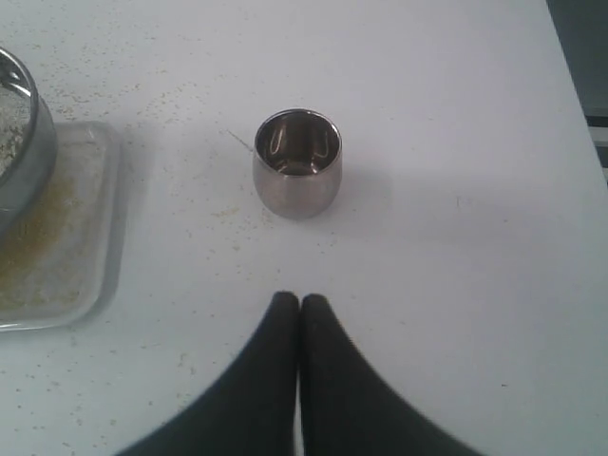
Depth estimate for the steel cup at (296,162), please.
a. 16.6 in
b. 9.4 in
a.
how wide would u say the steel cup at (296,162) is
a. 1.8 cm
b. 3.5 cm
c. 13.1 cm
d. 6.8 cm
d.
